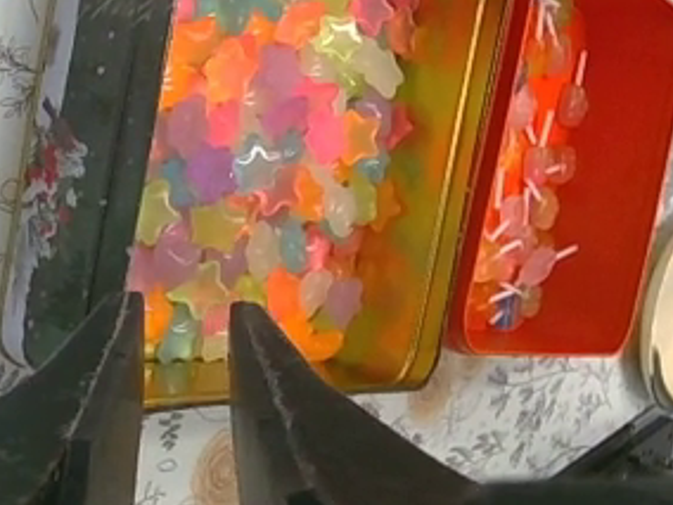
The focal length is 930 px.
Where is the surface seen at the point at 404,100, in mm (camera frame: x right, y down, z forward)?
(27, -63, 391)

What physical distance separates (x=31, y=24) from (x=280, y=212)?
12.0 cm

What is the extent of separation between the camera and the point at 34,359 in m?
0.260

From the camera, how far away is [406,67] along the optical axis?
15.37 inches

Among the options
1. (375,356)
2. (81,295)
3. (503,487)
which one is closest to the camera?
(503,487)

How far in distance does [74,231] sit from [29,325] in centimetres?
3.4

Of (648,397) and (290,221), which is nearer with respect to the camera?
(290,221)

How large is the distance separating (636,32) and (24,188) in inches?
14.50

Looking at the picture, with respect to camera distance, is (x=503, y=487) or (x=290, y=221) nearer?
(x=503, y=487)

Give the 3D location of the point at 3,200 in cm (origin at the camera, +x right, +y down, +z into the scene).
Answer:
(-10.0, -1.5, 26.7)

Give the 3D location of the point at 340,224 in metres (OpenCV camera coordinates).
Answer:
(0.001, -0.011, 0.373)

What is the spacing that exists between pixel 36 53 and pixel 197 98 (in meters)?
0.057

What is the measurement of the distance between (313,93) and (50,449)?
0.902ft

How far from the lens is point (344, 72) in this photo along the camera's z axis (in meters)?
0.358

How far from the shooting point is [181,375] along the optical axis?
0.315 meters

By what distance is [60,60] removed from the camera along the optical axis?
261 mm

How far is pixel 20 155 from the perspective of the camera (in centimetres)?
26.9

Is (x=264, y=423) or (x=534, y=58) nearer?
(x=264, y=423)

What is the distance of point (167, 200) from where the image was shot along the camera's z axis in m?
0.303

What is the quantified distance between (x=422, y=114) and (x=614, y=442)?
1.345ft

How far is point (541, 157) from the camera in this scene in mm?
518

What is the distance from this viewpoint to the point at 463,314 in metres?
0.378

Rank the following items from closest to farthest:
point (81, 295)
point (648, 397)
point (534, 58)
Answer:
point (81, 295)
point (534, 58)
point (648, 397)
